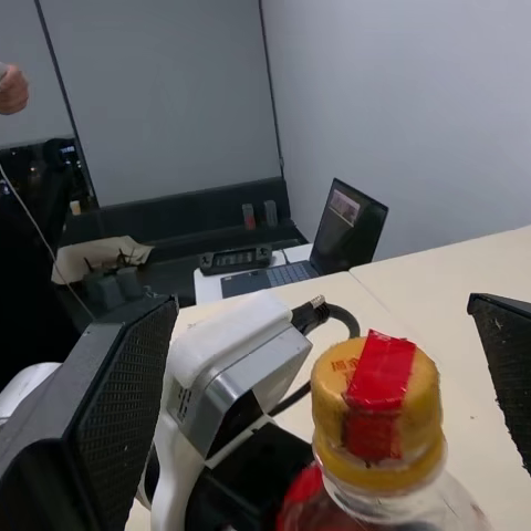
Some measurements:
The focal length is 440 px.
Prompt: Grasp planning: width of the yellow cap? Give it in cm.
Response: approx. 3 centimeters

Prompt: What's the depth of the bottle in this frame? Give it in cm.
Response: approx. 9 centimeters

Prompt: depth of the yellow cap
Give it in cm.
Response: approx. 9 centimeters

